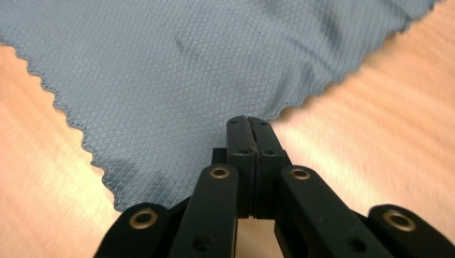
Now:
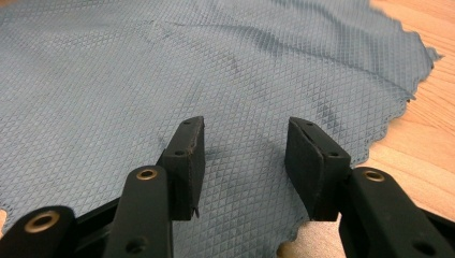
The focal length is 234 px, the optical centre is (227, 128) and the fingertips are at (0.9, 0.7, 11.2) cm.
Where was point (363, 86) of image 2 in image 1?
[368, 2]
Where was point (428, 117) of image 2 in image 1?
[420, 46]
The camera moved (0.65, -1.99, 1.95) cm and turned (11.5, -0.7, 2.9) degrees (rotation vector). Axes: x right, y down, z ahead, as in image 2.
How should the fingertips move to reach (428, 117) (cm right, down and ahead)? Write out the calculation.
Same point in image 1: (420, 46)
Lens distortion: small
With the camera's turn undone = (420, 46) rotated by (-11.5, 0.7, -2.9) degrees = (412, 86)
Shift in y = 86 − 117 = -31 px
Pixels from centre = 86 − 128 = -42 px
Depth = (focal length × move down − pixels from centre × move ahead) / shift = (234 × (-1.99) − (-42) × 1.95) / (-31) = (-465.66 − (-81.9)) / (-31) = -383.76 / (-31) = 12.4 cm
Right of the camera = (x − centre x) × depth / focal length = (428 − 227) × 12.4 / 234 = 10.7 cm
Down from the camera = (y − centre y) × depth / focal length = (117 − 128) × 12.4 / 234 = -0.6 cm
Offset = (right, down, depth) − fingertips = (10.7, -0.6, 12.4) − (0.9, 0.7, 11.2) = (9.8, -1.3, 1.2) cm
Between the fingers? no
